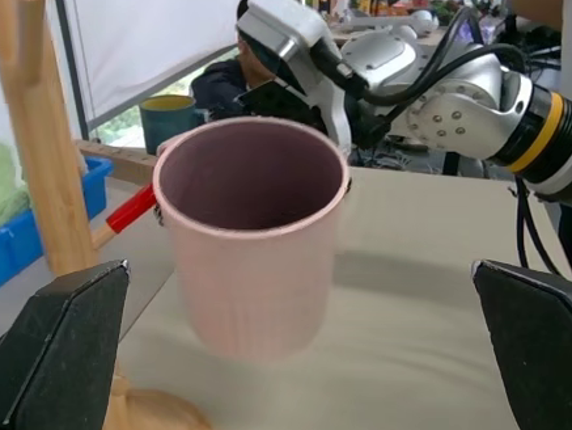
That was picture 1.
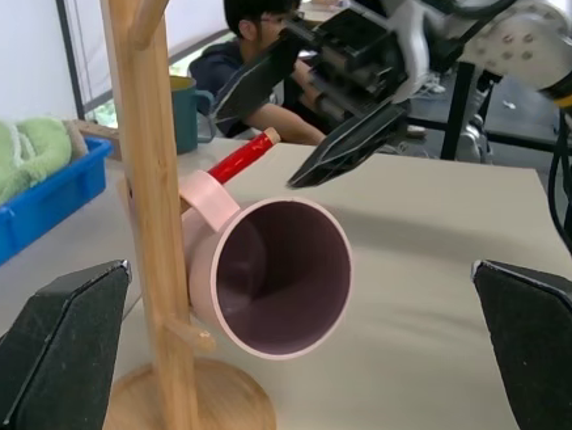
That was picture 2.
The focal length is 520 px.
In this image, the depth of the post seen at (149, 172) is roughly 0.218 meters.
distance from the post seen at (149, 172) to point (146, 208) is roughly 0.017 meters
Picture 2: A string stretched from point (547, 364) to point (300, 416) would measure 0.282 meters.
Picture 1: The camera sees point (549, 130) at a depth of 0.332 meters.
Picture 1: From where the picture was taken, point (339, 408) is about 0.359 meters away.
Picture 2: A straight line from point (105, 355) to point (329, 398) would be 0.289 meters long.
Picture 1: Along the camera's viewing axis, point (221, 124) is 0.264 meters out.
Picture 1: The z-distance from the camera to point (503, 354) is 0.094 meters.
